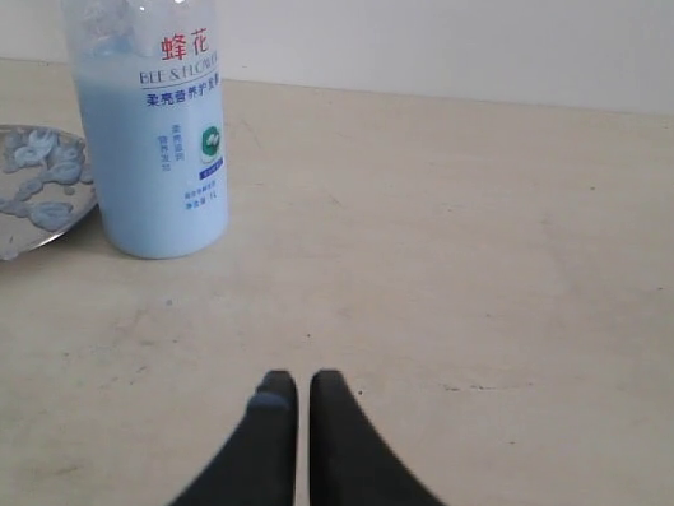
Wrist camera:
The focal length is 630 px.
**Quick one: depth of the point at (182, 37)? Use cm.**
Approximately 34.6 centimeters

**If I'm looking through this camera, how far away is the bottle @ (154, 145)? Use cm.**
Approximately 37.2 centimeters

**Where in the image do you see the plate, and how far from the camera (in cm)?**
(1, 202), 46.5 centimeters

